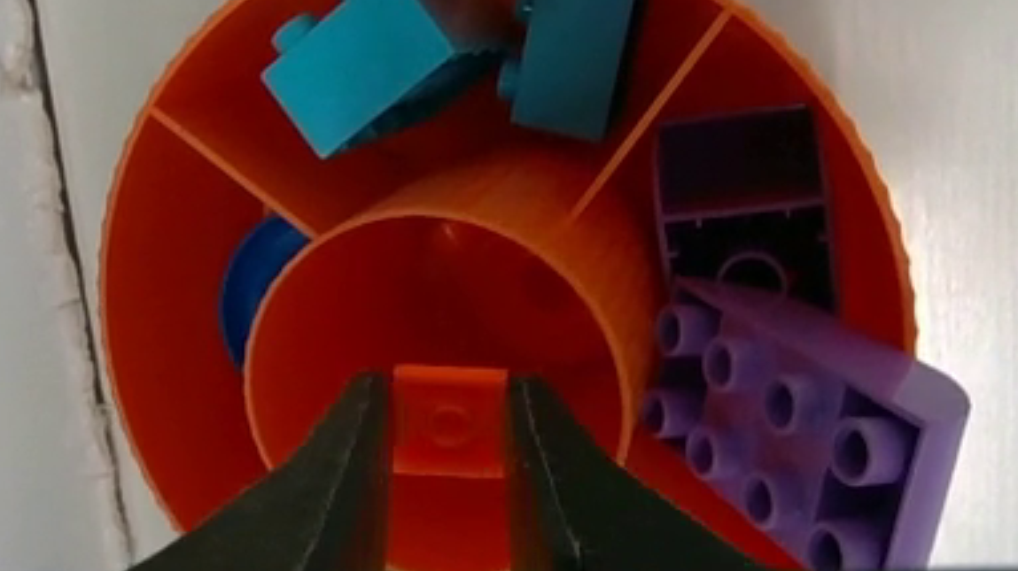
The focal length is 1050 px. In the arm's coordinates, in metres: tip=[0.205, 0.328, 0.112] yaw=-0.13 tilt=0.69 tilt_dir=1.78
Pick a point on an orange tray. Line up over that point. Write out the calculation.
Orange tray: pixel (421, 274)
Where the gripper would land: (446, 398)
Offset right in the image ≈ -0.030 m
Offset up in the image ≈ -0.004 m
Image right, in the arm's axes = (cos(yaw), sin(yaw)) = (cos(-0.13), sin(-0.13)) = (0.992, -0.130)
Image up, in the arm's axes = (-sin(yaw), cos(yaw)) = (0.130, 0.992)
Move = offset right × image right + offset up × image up = -0.030 × (0.992, -0.130) + (-0.004) × (0.130, 0.992) = (-0.030, 0.000) m
Goal = tip + move = (0.205, 0.328) + (-0.030, 0.000) = (0.175, 0.328) m
Length of the move = √((-0.030)² + 0.000²) = 0.030 m
Lined up before the move (within 0.02 m)? 0.030 ≥ 0.02, so no
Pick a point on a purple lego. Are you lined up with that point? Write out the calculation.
Purple lego: pixel (809, 420)
Where the gripper would land: (446, 398)
Offset right in the image ≈ 0.051 m
Offset up in the image ≈ -0.005 m
Image right, in the arm's axes = (cos(yaw), sin(yaw)) = (cos(-0.13), sin(-0.13)) = (0.992, -0.130)
Image up, in the arm's axes = (-sin(yaw), cos(yaw)) = (0.130, 0.992)
Move = offset right × image right + offset up × image up = 0.051 × (0.992, -0.130) + (-0.005) × (0.130, 0.992) = (0.050, -0.012) m
Goal = tip + move = (0.205, 0.328) + (0.050, -0.012) = (0.255, 0.316) m
Length of the move = √(0.050² + (-0.012)²) = 0.051 m
Lined up (within 0.02 m)? 0.051 ≥ 0.02, so no
